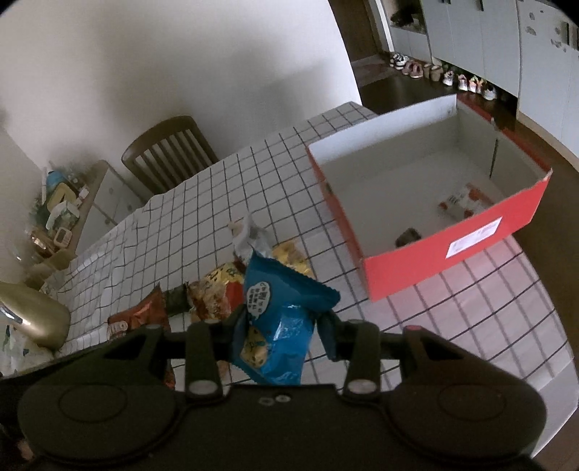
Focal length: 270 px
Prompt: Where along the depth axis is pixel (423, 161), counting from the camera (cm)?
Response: Roughly 39.9 cm

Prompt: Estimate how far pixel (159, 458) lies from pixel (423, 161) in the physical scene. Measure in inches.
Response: Roughly 19.1 in

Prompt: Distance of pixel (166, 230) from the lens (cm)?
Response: Roughly 56.9 cm

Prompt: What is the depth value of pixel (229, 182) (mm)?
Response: Roughly 571 mm

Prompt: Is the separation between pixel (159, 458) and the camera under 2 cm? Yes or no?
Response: No

